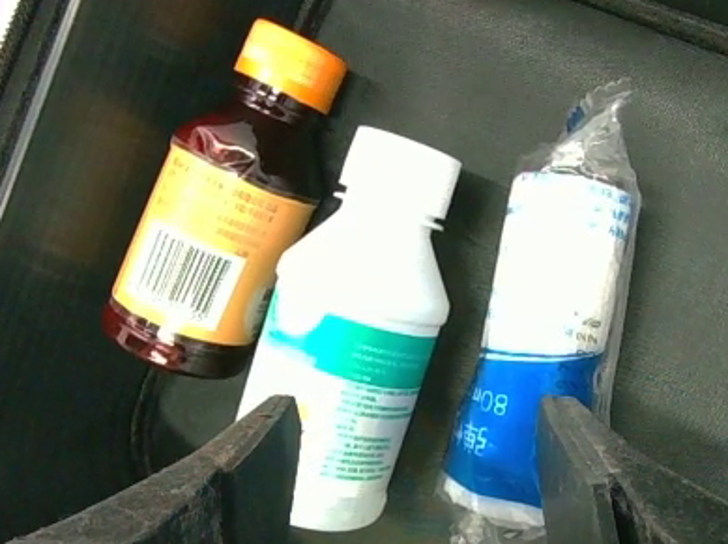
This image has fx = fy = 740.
fingertip-to-plastic-wrapped white-and-blue roll at (545, 314) distance (inches): 1.6
the green label at (360, 339) distance along gripper axis (inches): 1.1
the orange cap at (292, 64) left/right from fingers (inches; use signs: + is right): -1.4
lateral correction for the green label at (360, 339): left
TCP to the orange cap at (292, 64) along tool axis (inches): 3.9
